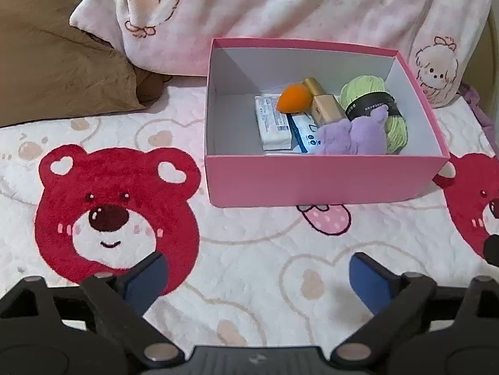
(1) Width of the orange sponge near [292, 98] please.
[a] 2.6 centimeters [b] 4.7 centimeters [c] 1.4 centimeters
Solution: [b]
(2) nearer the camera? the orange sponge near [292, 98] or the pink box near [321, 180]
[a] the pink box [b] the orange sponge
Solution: [a]
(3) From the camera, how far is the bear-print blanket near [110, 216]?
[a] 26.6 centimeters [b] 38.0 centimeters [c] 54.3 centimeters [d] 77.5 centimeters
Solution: [b]
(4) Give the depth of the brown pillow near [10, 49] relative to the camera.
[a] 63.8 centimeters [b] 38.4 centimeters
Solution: [b]
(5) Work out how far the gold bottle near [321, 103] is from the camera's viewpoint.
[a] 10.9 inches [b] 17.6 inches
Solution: [b]
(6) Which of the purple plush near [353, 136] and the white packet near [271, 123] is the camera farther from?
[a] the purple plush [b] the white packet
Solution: [b]
